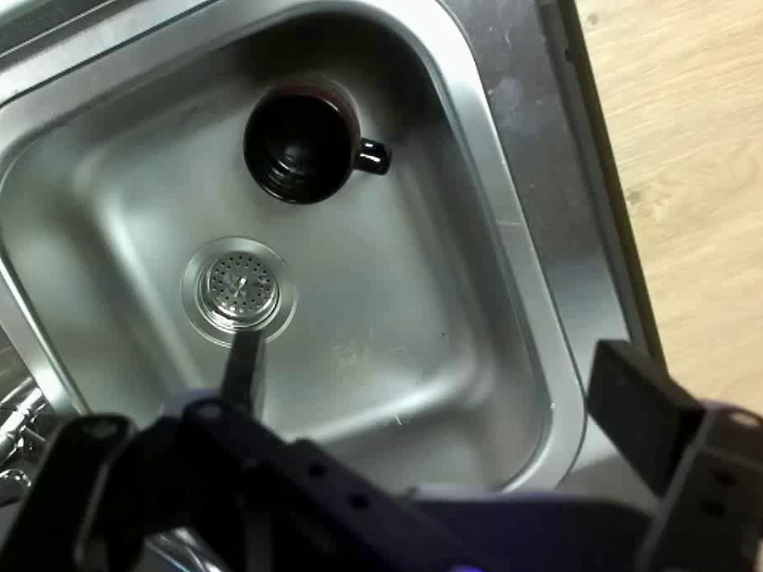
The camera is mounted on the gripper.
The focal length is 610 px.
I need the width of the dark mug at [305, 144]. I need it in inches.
4
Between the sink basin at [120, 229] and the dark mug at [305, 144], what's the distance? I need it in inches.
9
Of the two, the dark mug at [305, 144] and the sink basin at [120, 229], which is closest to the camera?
dark mug
